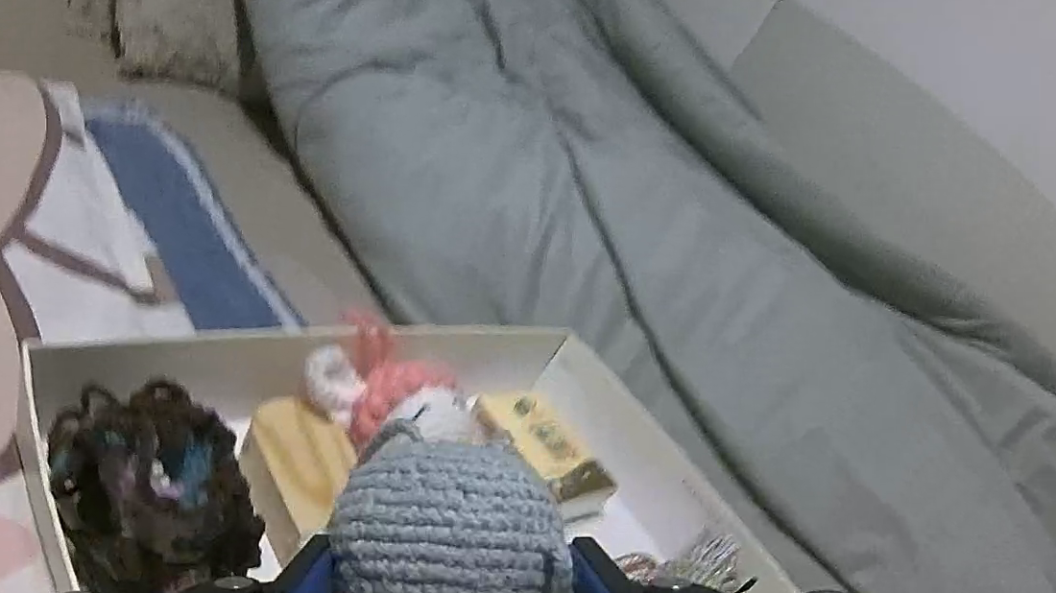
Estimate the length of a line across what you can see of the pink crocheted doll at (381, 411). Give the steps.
Real span ~ 5.1 cm
Endpoints: (352, 441), (431, 362)
Span in the image = sqrt((431 - 352)**2 + (441 - 362)**2) = 112 px
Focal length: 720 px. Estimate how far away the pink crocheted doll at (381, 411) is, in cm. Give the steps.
Distance = focal length * real span / span in the image = 720 * 5.1 / 112 = 32.8 cm
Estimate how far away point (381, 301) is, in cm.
49.7
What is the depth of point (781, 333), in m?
0.416
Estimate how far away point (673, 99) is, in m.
0.679
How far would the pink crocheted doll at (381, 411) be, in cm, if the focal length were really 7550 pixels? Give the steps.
Distance = focal length * real span / span in the image = 7550 * 5.1 / 112 = 343.8 cm
